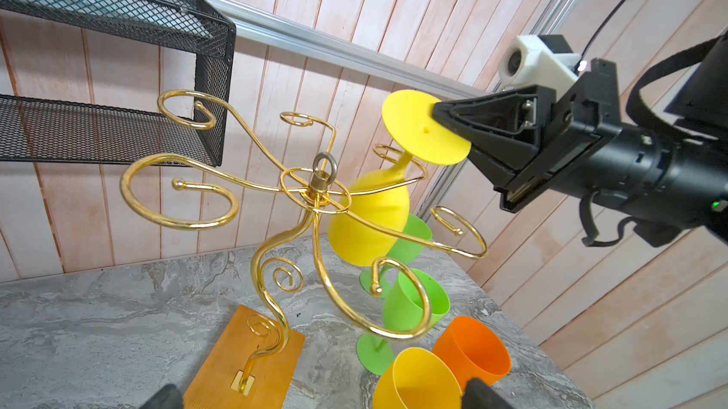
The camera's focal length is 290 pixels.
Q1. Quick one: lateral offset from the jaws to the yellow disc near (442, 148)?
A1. Right 8.8 cm.

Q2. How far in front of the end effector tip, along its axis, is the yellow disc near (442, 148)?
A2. 15.2 cm.

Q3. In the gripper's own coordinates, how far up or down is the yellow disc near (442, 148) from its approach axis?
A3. Up 4.3 cm.

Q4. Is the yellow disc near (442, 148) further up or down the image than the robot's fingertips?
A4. Up.

